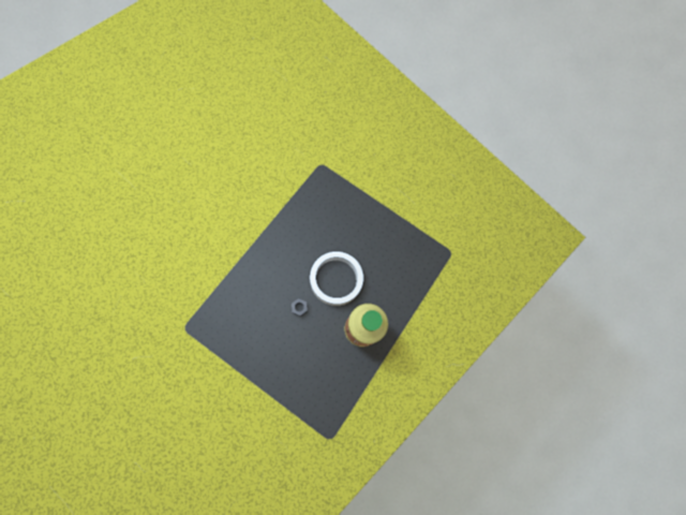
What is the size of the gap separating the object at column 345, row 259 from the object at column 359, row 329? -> 2.2 cm.
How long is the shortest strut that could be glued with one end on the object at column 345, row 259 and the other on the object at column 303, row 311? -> 2.2 cm.
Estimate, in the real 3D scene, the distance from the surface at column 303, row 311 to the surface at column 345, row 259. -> 11.9 cm.
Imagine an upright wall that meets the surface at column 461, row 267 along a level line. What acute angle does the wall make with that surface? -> 90 degrees.
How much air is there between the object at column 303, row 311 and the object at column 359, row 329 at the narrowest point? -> 7.1 cm.
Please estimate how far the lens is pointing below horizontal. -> 73 degrees.
